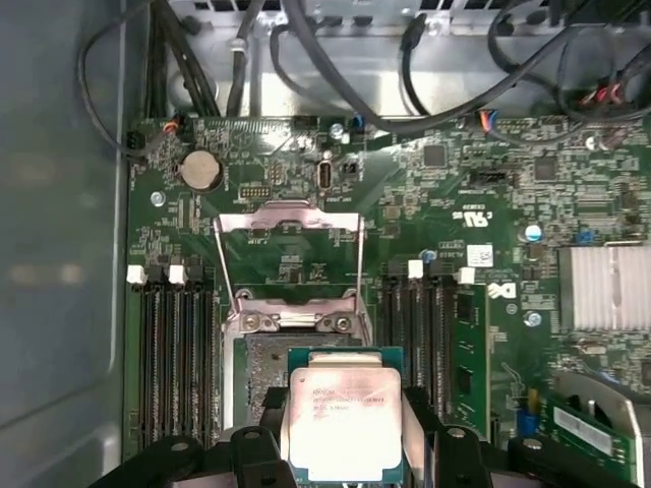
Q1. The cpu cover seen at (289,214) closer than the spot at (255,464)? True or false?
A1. false

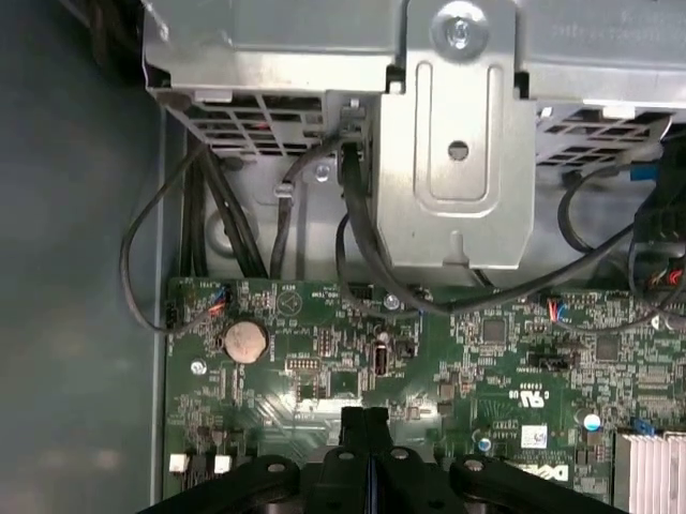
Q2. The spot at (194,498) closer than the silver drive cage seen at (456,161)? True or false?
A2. true

